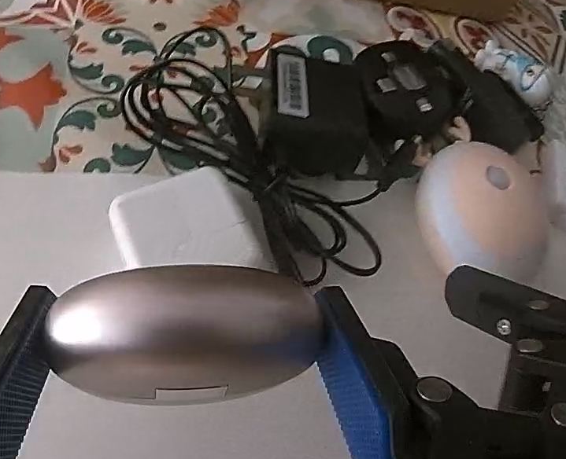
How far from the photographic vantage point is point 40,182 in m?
0.181

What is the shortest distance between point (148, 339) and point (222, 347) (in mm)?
15

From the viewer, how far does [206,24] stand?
24.0 cm

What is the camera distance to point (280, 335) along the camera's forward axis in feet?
0.322

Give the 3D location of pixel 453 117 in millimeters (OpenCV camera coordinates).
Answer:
(89, -54, 233)

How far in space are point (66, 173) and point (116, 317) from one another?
0.119 m

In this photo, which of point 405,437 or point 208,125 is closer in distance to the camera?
point 405,437

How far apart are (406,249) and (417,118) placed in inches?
2.34

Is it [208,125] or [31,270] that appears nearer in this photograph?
[31,270]

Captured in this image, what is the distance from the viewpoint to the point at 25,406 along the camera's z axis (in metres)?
0.083

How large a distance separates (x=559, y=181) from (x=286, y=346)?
206mm

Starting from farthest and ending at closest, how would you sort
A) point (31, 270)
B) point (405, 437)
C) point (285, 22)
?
point (285, 22) → point (31, 270) → point (405, 437)

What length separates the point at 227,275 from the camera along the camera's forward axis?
0.101m

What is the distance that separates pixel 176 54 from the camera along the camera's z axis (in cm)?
22.7

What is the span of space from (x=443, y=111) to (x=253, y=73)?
9.6 cm

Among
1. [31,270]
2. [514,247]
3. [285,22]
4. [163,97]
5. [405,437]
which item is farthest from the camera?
[285,22]

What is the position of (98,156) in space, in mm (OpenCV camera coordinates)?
(-78, -30, 193)

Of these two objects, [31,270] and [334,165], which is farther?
[334,165]

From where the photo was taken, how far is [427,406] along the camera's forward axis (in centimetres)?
7.7

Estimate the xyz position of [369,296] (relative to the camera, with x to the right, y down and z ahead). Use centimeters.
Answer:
(3.6, 2.8, 19.6)

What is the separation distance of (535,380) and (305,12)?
231 millimetres

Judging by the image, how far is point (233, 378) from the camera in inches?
3.81

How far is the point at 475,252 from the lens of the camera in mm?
187
